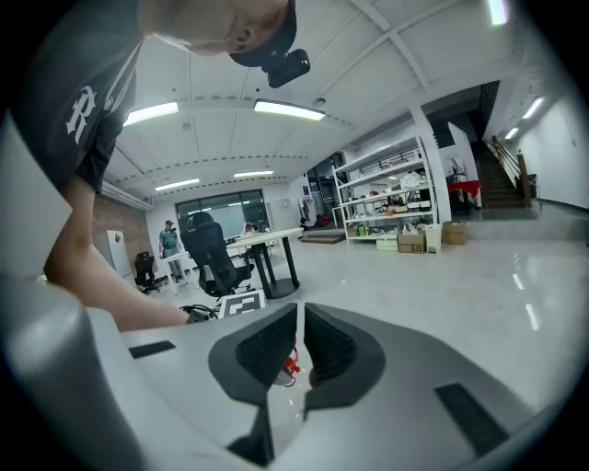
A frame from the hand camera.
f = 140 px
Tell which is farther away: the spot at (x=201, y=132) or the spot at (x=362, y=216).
spot at (x=362, y=216)
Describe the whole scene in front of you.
You are looking through a wide fisheye view at a bright indoor workspace with a glossy pale floor and ceiling lights. A person in a dark T-shirt and a cap leans in on the left, and another person stands in the background. Behind them are office chairs, tables, a loaded white shelving unit and a staircase on the right.
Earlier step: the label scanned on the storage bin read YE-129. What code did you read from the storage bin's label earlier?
YE-129
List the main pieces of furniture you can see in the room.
Office chairs, tables, shelving unit
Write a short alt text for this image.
Fisheye view past a gripper's dark jaws into a bright workshop, with a person leaning in on the left.
